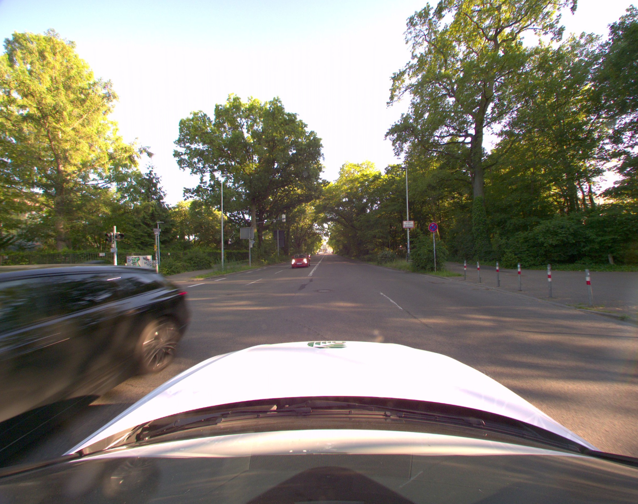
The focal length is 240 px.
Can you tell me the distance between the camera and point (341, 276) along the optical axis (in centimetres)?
1473

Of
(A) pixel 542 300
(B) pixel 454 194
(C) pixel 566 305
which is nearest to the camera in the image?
(C) pixel 566 305

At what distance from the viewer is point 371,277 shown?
13921 mm

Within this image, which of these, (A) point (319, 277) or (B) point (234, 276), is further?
(B) point (234, 276)

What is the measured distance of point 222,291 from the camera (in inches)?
399

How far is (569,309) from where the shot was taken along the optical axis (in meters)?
5.97

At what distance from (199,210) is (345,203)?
23510mm

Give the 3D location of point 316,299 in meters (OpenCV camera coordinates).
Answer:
(-0.23, 1.49, 7.35)

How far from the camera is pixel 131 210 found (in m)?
21.1

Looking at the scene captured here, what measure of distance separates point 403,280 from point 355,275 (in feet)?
11.2

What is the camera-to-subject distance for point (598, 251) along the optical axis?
14.0 metres

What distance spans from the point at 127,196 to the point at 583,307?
38.9 meters

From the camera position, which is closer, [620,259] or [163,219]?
[620,259]

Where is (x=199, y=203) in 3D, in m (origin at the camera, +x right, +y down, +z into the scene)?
(-12.19, -4.57, 23.46)

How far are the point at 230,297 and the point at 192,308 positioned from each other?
193 inches

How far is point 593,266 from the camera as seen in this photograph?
44.0 feet

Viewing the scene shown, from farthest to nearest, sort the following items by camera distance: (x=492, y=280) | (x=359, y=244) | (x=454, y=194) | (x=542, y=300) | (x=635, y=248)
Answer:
1. (x=359, y=244)
2. (x=454, y=194)
3. (x=635, y=248)
4. (x=492, y=280)
5. (x=542, y=300)

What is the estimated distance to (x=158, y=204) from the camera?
2742cm

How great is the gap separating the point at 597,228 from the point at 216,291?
69.9 ft

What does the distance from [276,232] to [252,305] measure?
126 ft

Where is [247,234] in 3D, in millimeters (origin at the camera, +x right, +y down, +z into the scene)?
(-8511, -1741, 26892)

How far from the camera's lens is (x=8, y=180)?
1368 cm

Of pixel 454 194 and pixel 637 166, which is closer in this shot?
pixel 637 166
